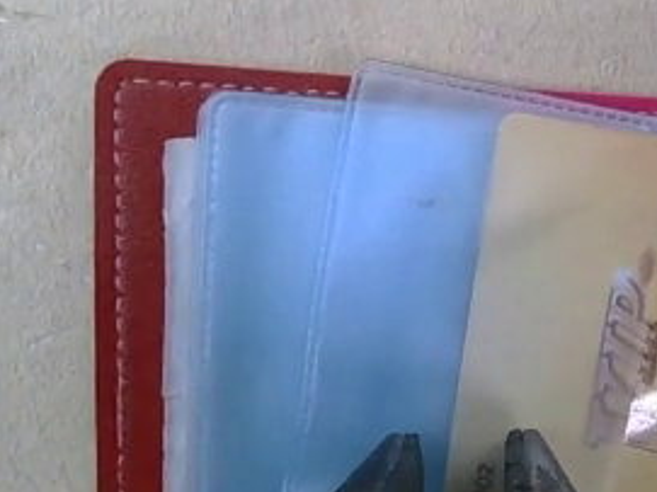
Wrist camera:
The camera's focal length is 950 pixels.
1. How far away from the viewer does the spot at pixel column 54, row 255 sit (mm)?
151 mm
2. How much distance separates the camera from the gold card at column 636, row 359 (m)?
0.145 m
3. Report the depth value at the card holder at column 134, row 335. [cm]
15.1 cm
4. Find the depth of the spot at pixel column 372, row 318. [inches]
5.8 in
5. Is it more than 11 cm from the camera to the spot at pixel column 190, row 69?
Yes
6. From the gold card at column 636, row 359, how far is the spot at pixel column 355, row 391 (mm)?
45 mm
